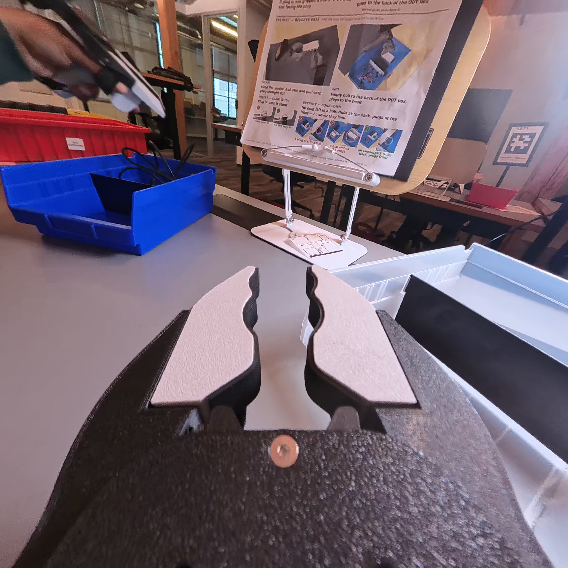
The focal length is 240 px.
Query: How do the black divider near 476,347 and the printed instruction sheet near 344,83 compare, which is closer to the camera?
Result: the black divider
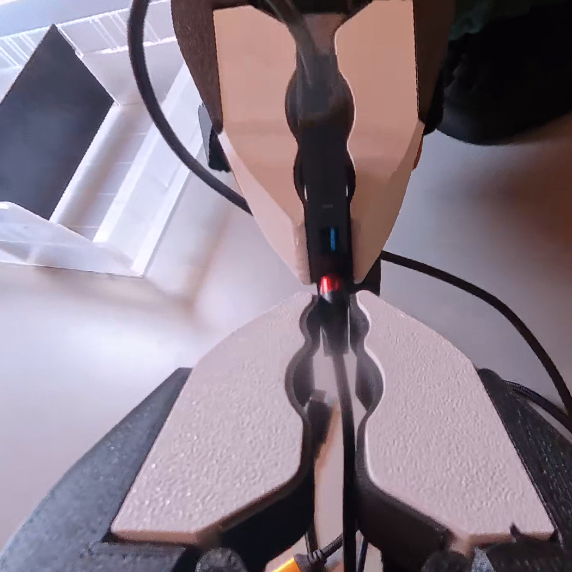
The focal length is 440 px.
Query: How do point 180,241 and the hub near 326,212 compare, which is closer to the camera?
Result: the hub near 326,212
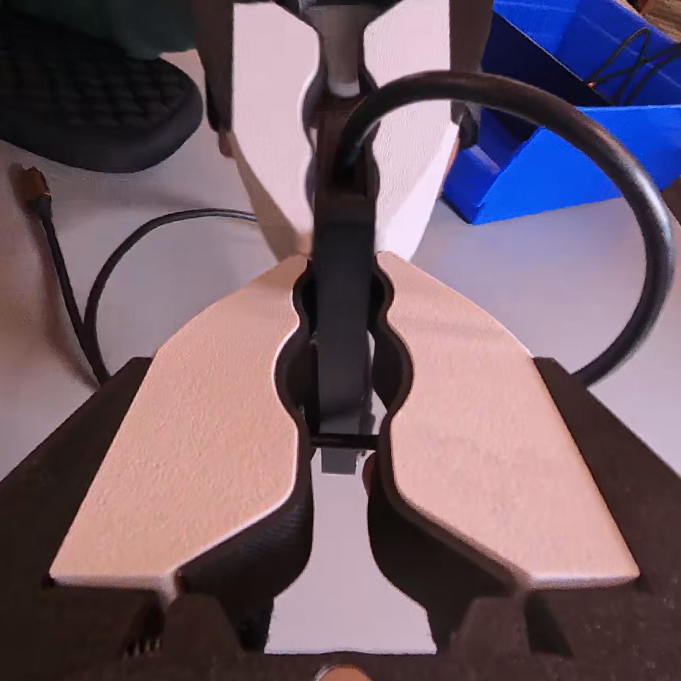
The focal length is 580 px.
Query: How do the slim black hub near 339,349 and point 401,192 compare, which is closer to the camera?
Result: the slim black hub near 339,349
